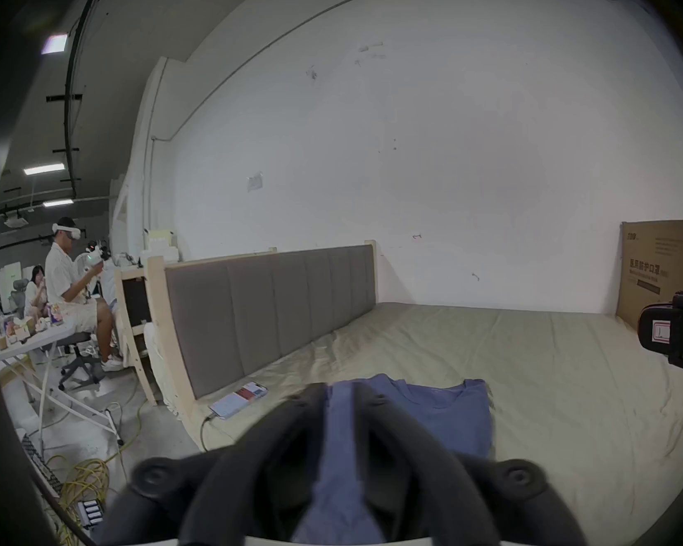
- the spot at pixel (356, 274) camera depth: 1.18 metres
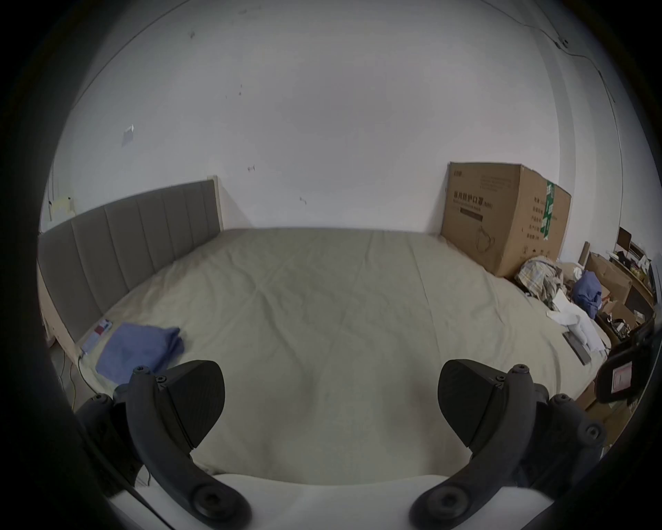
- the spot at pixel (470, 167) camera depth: 0.79 metres
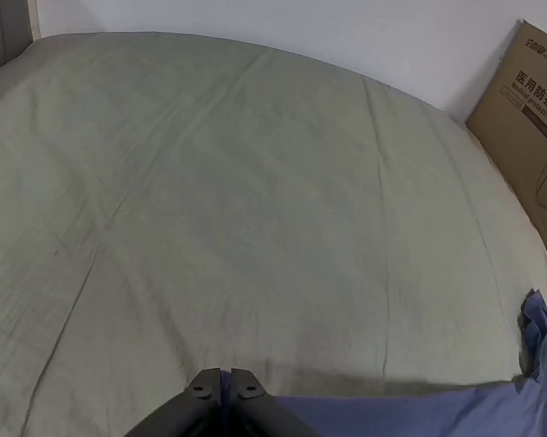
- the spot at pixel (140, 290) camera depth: 0.20 metres
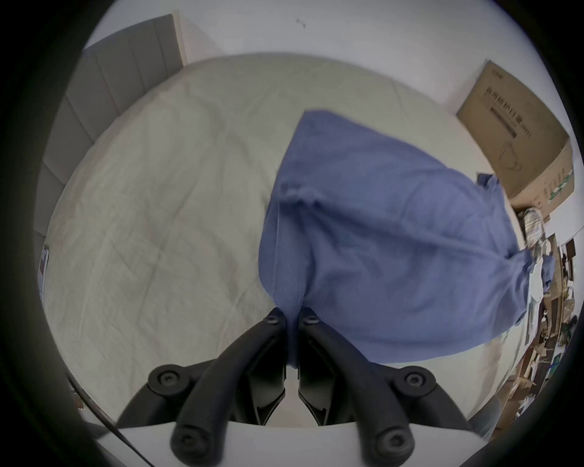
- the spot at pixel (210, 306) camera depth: 0.13 metres
